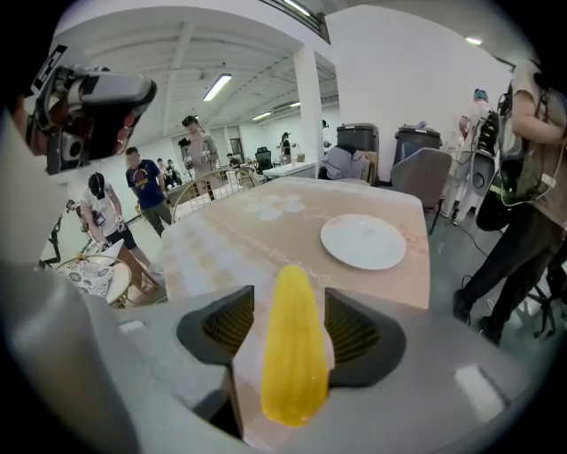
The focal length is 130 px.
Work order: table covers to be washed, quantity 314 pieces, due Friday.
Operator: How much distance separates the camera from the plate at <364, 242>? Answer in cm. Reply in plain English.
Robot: Around 21.8 cm.
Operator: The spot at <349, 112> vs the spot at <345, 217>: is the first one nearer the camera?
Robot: no
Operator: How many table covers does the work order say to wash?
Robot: 314 pieces
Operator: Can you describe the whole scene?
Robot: A gripper with dark fingers holds a yellow corn cob in front of a cloth-covered table with a white plate on it. Behind it is a large, bright room with white walls and ceiling lights. Several people are standing around, and there are chairs and other equipment.
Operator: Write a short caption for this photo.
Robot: A gripper holds a yellow corn cob near a table with a white plate.
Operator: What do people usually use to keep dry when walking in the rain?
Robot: An umbrella or a raincoat
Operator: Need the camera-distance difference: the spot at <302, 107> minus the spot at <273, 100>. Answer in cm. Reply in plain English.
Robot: Close to -202.3 cm.
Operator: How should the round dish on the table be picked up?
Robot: Gently, by its rim
